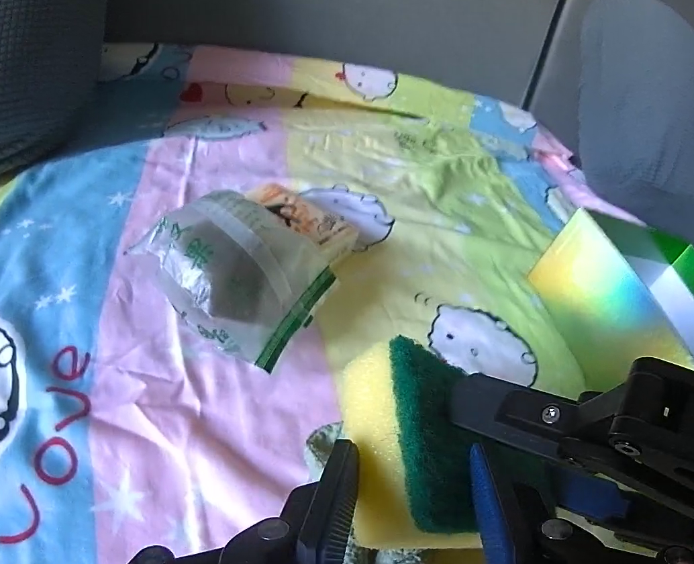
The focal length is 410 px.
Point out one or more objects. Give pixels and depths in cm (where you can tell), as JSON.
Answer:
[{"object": "clear zip bag", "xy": [226, 276]}, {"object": "small printed box", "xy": [313, 215], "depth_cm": 24.2}]

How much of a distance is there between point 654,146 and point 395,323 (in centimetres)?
43.2

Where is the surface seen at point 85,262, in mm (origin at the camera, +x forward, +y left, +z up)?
(212, 157, 18)

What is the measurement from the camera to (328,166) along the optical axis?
33.8 cm

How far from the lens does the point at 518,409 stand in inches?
3.67

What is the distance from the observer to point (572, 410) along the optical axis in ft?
0.27

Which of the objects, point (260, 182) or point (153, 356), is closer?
point (153, 356)

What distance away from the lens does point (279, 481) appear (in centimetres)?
15.1

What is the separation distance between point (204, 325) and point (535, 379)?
178 mm

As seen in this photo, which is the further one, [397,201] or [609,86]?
[609,86]

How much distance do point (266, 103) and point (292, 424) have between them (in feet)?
1.27

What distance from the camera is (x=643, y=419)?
5.7 centimetres

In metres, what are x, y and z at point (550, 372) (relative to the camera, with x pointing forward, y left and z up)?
(0.221, -0.121, -0.052)

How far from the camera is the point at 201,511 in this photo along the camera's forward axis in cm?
13.5

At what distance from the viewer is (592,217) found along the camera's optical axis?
0.771 ft

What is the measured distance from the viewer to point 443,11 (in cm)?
44.4

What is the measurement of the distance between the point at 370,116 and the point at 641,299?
0.37 m

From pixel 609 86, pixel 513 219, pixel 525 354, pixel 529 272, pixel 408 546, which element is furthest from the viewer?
pixel 609 86
